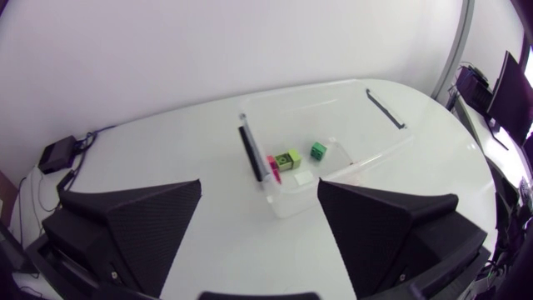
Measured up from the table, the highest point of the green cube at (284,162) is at 2.4 cm.
